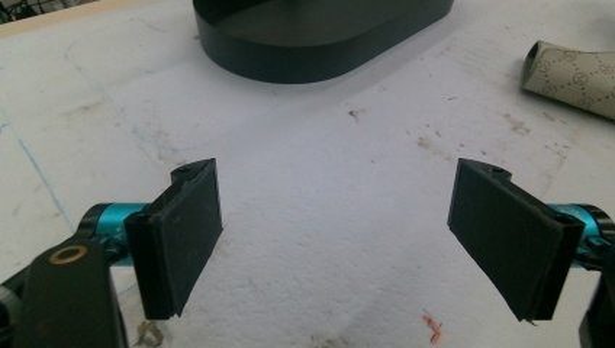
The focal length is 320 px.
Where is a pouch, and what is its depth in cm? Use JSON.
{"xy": [573, 71], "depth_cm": 22.5}
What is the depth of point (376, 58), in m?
0.268
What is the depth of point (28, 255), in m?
0.142
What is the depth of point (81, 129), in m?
0.194
